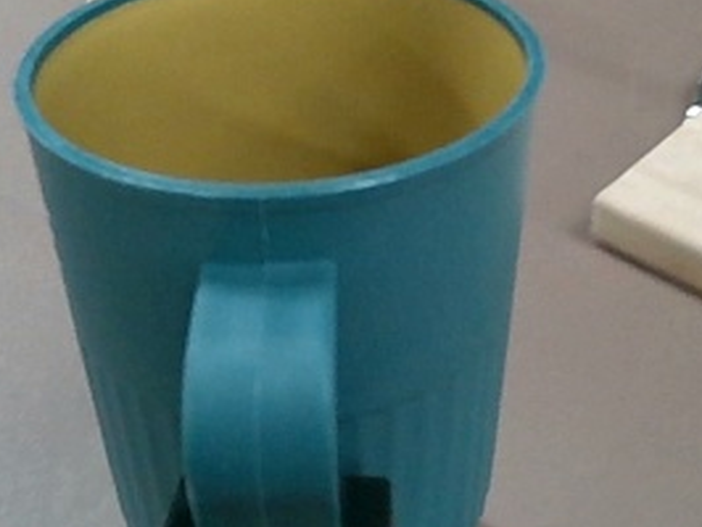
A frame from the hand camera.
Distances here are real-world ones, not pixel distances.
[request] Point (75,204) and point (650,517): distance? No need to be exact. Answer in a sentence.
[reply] The vector from point (75,204) to point (650,517) has a length of 7 in.
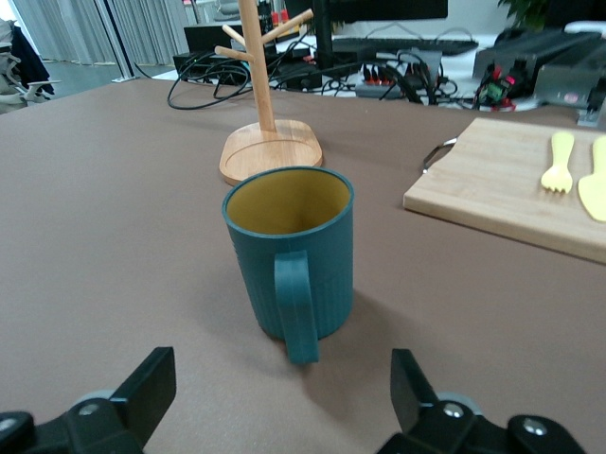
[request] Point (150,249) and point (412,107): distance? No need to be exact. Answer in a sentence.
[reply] The vector from point (150,249) to point (412,107) has a length of 19 in.
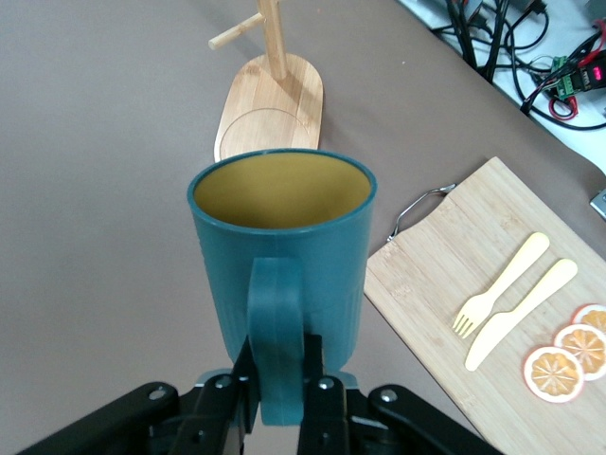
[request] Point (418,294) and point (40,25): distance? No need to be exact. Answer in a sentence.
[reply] The vector from point (418,294) to point (40,25) has a length of 27 in.
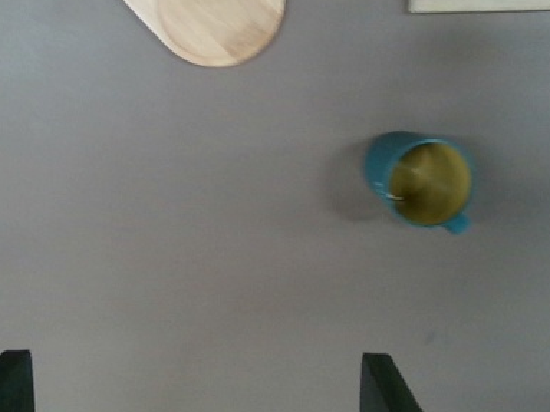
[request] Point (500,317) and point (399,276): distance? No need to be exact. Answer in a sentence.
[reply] The vector from point (500,317) to point (399,276) has a length of 5 in.
